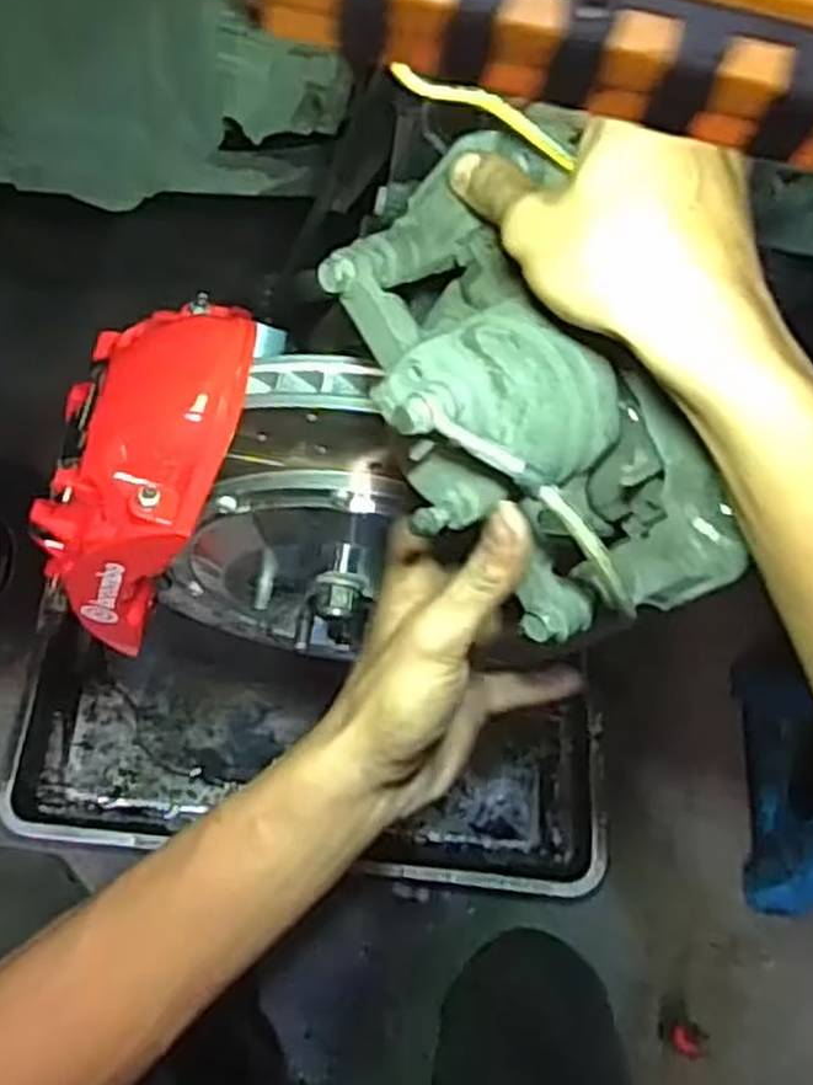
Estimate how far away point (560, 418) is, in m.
0.351
